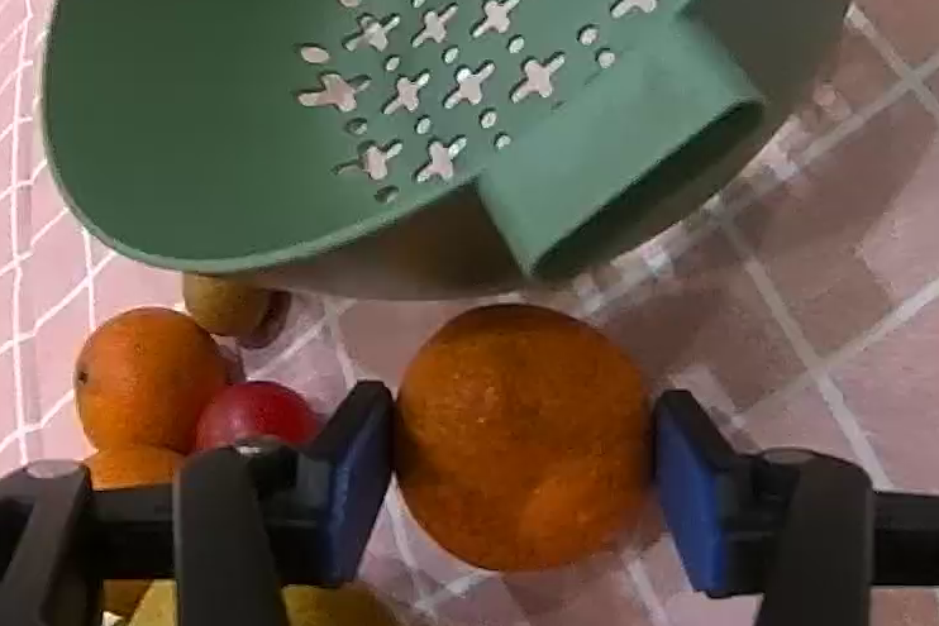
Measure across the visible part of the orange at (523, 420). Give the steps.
Actual size ≈ 4.1 cm
Endpoints: (523, 304), (523, 572)
Apparent size = 572 - 304 = 268 px
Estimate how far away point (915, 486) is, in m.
0.146
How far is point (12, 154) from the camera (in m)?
0.369
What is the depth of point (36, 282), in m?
0.319
